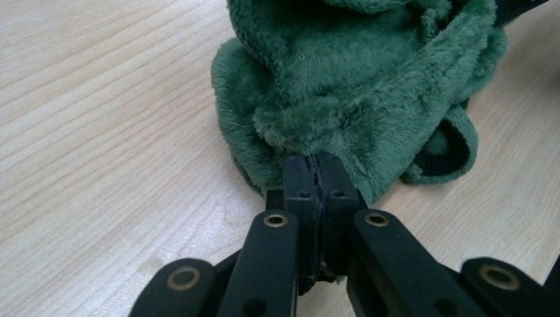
[INFO] nearer to lens (point [205, 227] / point [433, 119]): Point [433, 119]
[INFO] more remote of point [256, 25] and point [233, 175]: Point [233, 175]
[INFO] closer one (point [318, 259], point [437, 188]): Point [318, 259]
[INFO] spatial distance point [433, 119] to point [313, 296]: 91 millimetres
[INFO] depth of point [313, 296]: 130 millimetres
[INFO] estimated 3D distance, point [233, 175] to point [318, 259]: 76 millimetres
[INFO] point [437, 188] to point [256, 25] dist: 128 millimetres
